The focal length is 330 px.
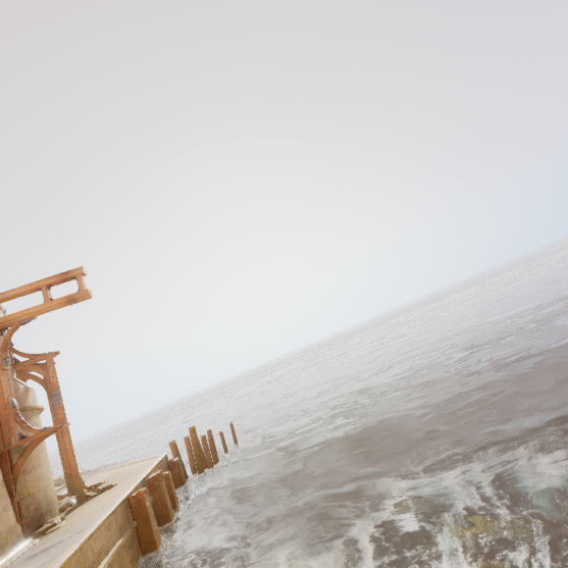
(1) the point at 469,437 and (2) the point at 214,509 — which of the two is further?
(2) the point at 214,509

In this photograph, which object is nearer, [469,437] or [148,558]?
[148,558]

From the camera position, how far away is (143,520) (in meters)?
8.96

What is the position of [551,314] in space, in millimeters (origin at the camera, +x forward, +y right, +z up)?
(21387, 17421, -1996)

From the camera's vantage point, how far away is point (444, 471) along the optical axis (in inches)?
339

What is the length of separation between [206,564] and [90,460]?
224 feet

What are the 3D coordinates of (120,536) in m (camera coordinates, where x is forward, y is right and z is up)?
(8.16, -3.95, -6.12)

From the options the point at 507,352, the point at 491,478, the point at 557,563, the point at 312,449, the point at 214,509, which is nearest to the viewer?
the point at 557,563

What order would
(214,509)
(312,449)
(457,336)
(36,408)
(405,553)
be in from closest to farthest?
1. (405,553)
2. (36,408)
3. (214,509)
4. (312,449)
5. (457,336)

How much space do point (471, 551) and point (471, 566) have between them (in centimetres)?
27

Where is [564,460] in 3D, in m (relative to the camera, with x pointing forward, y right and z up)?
(7.11, 5.97, -3.75)

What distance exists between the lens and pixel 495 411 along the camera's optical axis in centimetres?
1082

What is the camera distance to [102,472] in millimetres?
16096

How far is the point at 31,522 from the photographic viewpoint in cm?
899

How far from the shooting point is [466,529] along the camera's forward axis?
19.9 feet

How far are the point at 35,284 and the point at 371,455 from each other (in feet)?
39.8

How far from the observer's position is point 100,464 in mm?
46984

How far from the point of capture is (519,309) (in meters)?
28.5

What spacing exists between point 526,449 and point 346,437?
7.56 metres

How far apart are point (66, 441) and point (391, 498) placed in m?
10.2

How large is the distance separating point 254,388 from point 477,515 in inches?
2678

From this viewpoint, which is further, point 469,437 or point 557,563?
point 469,437

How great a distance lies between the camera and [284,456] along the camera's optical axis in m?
15.5
